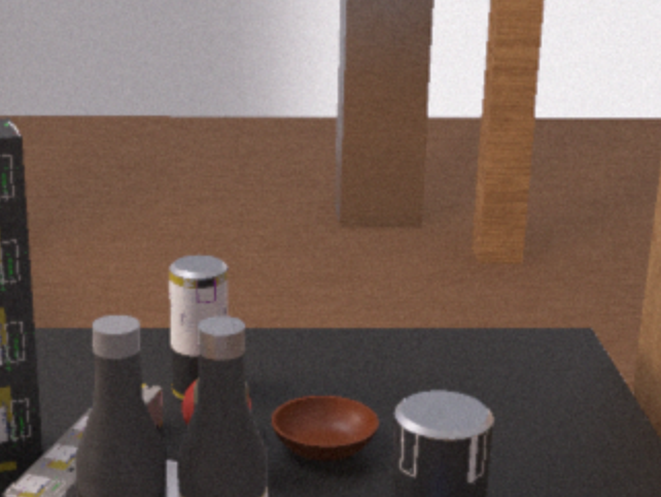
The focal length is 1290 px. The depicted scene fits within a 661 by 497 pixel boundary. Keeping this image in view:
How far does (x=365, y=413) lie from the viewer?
1154 mm

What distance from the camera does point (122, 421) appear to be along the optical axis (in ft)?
2.68

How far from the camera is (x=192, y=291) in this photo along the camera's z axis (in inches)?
45.98

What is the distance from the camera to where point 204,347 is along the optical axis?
809 mm

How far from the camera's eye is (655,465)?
1131mm

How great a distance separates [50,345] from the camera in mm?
1327

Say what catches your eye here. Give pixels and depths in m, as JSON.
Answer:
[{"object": "can", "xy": [188, 308], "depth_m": 1.174}]

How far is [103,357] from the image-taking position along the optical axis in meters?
0.81
